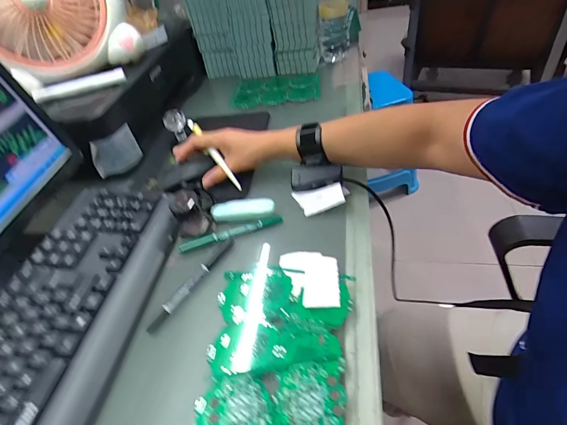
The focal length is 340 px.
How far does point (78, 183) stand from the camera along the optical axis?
0.577m

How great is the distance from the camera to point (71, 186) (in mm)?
577

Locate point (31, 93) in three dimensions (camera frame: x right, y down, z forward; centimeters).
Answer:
(-40.4, -19.2, 54.0)

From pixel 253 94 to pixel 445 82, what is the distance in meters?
1.441

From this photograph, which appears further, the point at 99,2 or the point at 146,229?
the point at 99,2

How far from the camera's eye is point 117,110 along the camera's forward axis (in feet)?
1.826

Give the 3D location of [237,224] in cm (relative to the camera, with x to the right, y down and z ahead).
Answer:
(-6.2, 1.6, 45.6)

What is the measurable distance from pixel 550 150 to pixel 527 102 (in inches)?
2.01

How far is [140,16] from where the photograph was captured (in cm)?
70.3

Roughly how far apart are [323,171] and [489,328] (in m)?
0.360

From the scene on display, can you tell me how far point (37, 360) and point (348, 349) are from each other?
0.297 metres

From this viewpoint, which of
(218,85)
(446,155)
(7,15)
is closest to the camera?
(446,155)

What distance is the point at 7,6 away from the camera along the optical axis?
48.6cm

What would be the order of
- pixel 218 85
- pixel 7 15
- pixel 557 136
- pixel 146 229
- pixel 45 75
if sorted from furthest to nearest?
pixel 218 85
pixel 45 75
pixel 7 15
pixel 146 229
pixel 557 136

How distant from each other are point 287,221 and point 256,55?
1.606ft

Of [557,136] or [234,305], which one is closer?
[557,136]

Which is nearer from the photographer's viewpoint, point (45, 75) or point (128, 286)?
point (128, 286)

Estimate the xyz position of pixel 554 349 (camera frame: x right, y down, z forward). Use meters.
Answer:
(0.228, 0.115, 0.282)

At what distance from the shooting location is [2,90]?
16.69 inches

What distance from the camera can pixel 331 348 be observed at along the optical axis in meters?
0.313

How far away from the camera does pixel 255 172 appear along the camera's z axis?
503 mm

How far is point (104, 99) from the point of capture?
566 millimetres

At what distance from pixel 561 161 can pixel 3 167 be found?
0.579 meters
